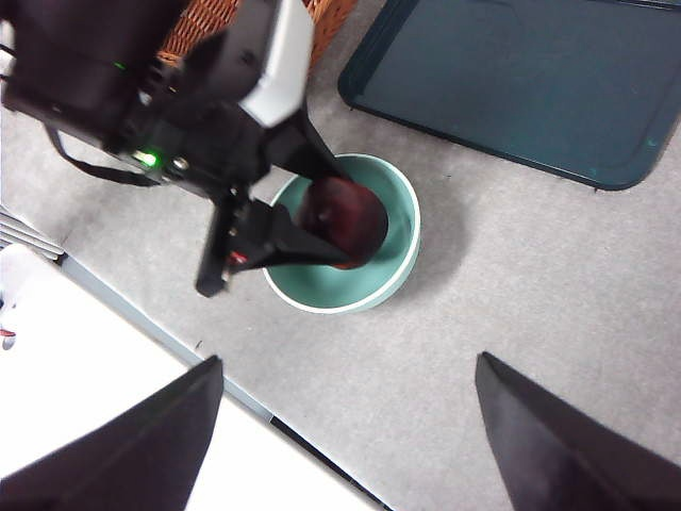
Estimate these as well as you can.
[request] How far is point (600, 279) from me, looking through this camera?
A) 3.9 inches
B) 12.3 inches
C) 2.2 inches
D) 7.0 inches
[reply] B) 12.3 inches
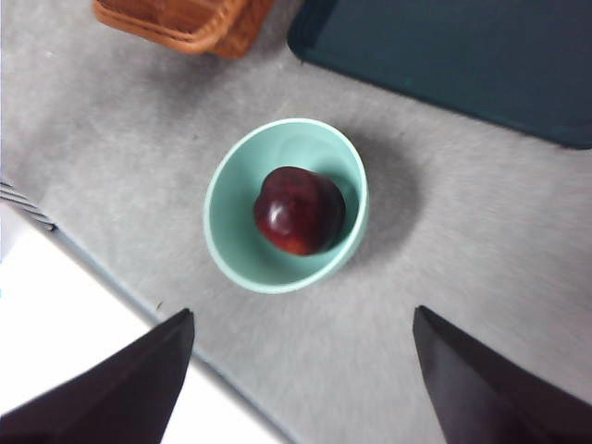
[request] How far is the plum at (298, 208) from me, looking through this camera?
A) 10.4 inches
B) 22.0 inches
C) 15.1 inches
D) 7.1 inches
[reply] A) 10.4 inches
